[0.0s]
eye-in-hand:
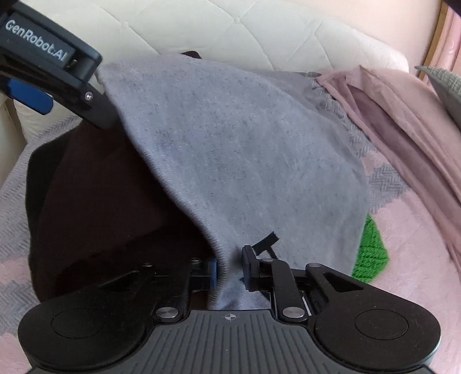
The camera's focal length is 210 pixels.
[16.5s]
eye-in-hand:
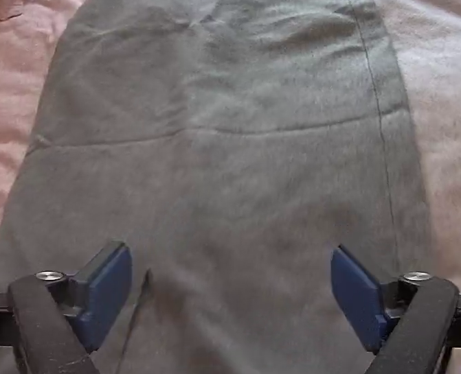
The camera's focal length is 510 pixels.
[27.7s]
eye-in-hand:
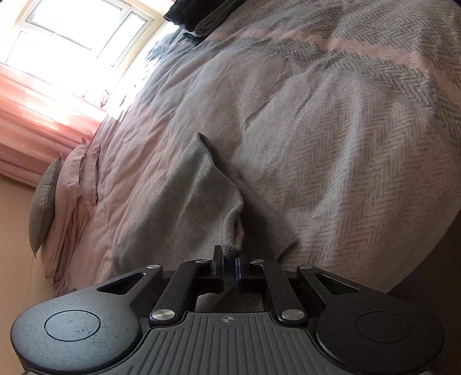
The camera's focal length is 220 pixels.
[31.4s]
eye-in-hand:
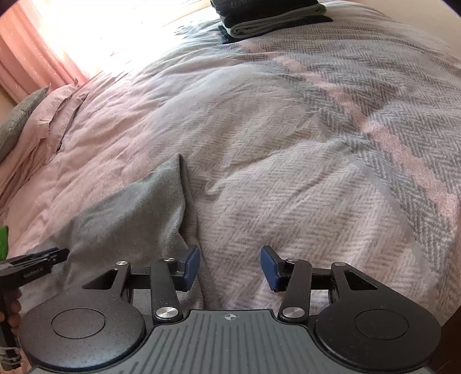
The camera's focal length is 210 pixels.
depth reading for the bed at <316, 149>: 19 cm
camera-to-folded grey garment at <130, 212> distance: 22 cm
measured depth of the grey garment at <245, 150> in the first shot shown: 17 cm
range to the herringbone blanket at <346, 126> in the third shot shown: 17 cm
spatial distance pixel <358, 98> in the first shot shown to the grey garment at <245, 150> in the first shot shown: 38 cm
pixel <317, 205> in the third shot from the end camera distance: 44 cm
